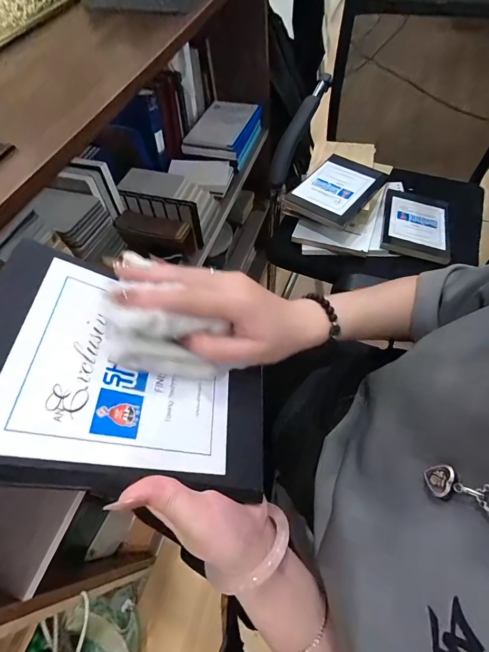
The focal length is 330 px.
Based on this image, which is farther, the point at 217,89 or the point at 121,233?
the point at 217,89

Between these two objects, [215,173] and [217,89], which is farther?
[217,89]

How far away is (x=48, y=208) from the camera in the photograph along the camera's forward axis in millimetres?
541

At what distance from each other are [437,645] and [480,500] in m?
0.073

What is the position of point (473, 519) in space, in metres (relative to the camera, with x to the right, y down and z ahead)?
(0.129, 0.109, 0.185)

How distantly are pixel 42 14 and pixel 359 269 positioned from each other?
731mm

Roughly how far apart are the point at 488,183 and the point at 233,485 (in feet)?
6.118

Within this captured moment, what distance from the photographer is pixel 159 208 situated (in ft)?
2.167

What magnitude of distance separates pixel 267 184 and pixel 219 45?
48.8 cm

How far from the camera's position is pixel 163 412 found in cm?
23.6

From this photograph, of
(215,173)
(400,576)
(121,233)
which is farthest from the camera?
(215,173)

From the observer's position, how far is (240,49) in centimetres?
75.1

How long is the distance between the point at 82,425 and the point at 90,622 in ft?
2.581

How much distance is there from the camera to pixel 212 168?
30.36 inches

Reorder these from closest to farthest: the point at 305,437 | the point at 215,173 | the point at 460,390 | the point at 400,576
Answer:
the point at 400,576, the point at 460,390, the point at 305,437, the point at 215,173

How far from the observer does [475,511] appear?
0.187 meters

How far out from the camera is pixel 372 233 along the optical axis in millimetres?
742

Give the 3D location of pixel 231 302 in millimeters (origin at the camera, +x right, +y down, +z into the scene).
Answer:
(-9, -18, 238)

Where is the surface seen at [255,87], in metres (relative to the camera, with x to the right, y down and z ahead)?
(0.030, -0.641, 0.838)

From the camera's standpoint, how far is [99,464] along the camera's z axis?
0.200 m

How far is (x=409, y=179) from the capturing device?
872mm

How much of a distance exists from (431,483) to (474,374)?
77 millimetres

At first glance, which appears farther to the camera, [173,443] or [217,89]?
[217,89]
